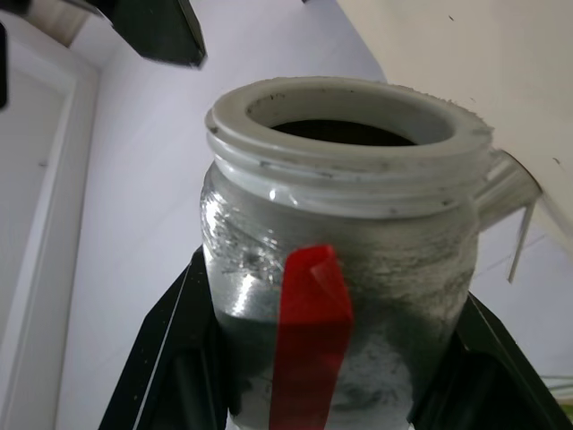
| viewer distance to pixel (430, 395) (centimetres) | 7 |
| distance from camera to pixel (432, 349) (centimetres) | 6 |
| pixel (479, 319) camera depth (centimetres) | 7 |
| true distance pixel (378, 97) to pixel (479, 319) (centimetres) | 5 |
